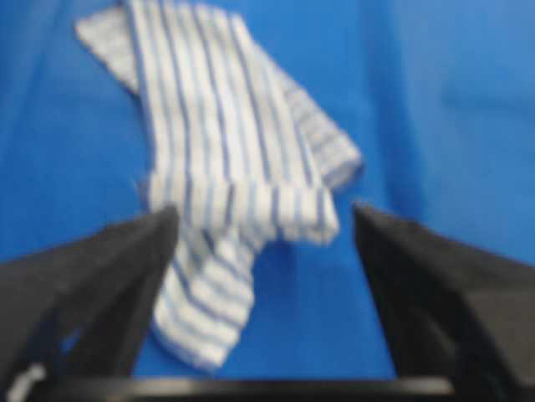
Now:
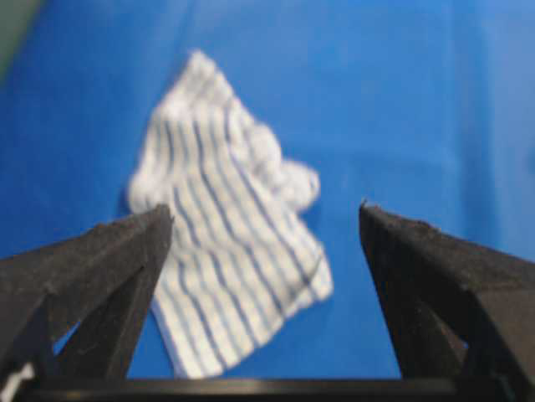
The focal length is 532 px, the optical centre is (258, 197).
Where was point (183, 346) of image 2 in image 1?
hidden
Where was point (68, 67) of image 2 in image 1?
out of view
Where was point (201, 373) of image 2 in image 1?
hidden
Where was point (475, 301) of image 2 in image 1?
on the gripper
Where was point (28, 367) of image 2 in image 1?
on the gripper
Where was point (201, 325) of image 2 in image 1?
hidden
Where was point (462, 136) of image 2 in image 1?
[372, 74]
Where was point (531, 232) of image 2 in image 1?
[451, 157]
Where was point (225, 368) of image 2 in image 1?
hidden
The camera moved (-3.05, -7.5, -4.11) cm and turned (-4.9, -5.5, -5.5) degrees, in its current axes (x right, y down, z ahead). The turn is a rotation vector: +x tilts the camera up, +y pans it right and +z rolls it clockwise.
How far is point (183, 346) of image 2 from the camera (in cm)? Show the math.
In image 1: hidden, so can't triangulate
Depth by eye ≈ 37.4 cm
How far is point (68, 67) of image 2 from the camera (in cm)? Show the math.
In image 1: out of view, so can't triangulate
Depth by eye ≈ 51.9 cm
